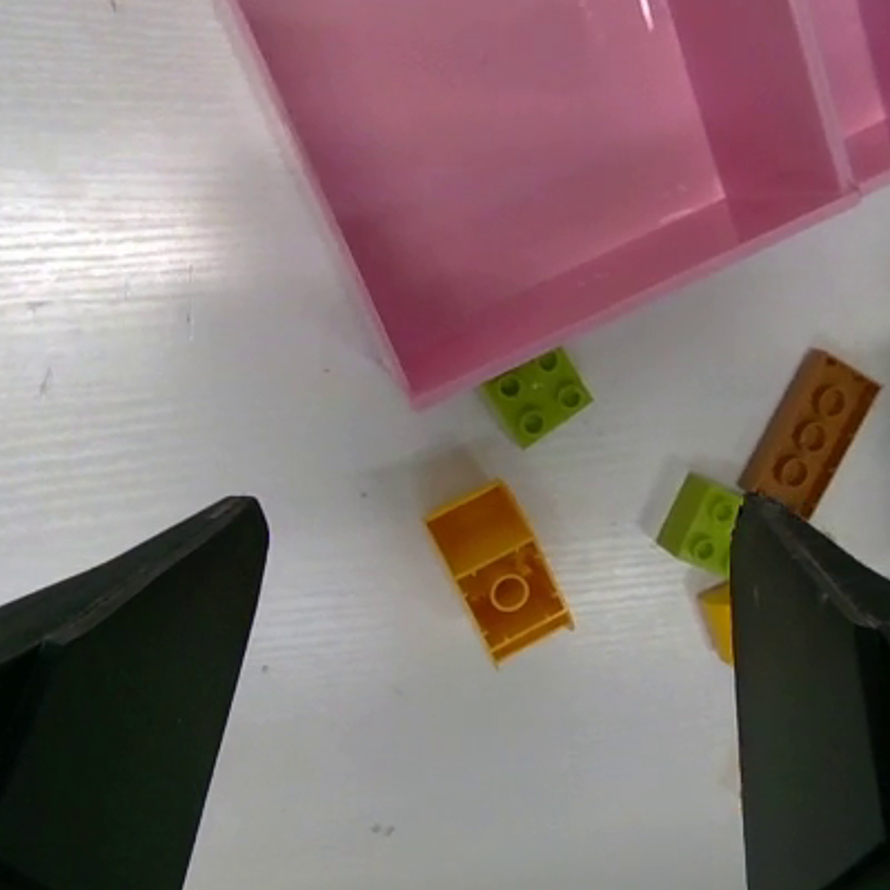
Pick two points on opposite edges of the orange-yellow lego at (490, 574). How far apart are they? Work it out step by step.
Physical size ≈ 3.1 cm
Edges: (458, 591), (540, 550)
Size in pixels = √((540 - 458)² + (591 - 550)²) = 92 px
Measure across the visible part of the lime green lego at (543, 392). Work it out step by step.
Physical size ≈ 3.1 cm
Edges: (501, 418), (577, 372)
Size in pixels = √((577 - 501)² + (418 - 372)²) = 89 px
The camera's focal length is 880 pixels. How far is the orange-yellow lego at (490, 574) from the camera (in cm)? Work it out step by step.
Depth = focal length · physical size / size in pixels = 880 · 3.1 / 92 = 29.7 cm
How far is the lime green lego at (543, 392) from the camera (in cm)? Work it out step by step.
Depth = focal length · physical size / size in pixels = 880 · 3.1 / 89 = 30.7 cm
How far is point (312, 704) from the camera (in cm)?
32.7
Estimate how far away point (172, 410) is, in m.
0.293
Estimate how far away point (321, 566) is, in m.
0.317
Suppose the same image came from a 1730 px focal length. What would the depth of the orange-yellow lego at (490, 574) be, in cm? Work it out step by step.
Depth = focal length · physical size / size in pixels = 1730 · 3.1 / 92 = 58.3 cm
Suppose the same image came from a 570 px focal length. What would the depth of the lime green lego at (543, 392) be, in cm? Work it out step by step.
Depth = focal length · physical size / size in pixels = 570 · 3.1 / 89 = 19.9 cm
